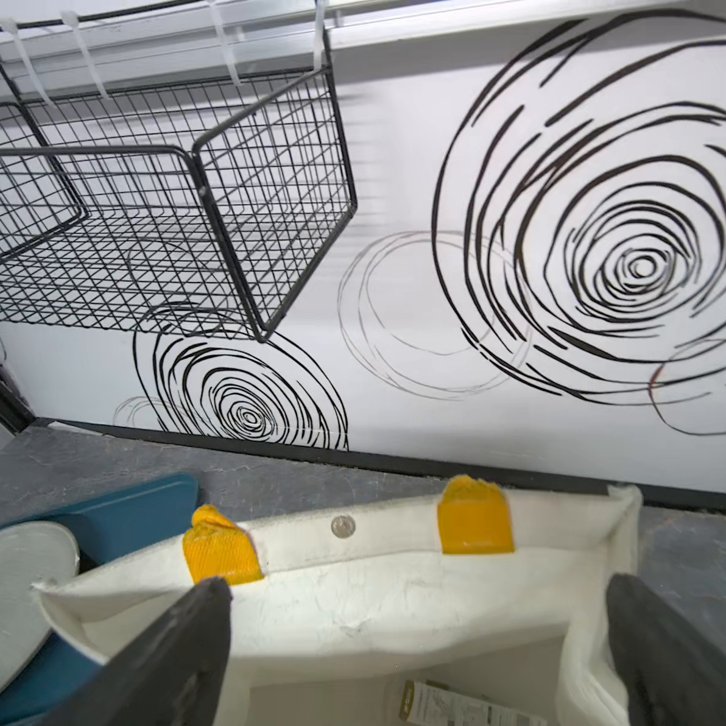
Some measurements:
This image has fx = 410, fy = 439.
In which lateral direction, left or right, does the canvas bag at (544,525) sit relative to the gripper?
right
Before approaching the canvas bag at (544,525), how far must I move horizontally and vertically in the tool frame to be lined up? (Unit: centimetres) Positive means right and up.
6.3, -7.5
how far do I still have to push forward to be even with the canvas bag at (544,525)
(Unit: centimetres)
9.1
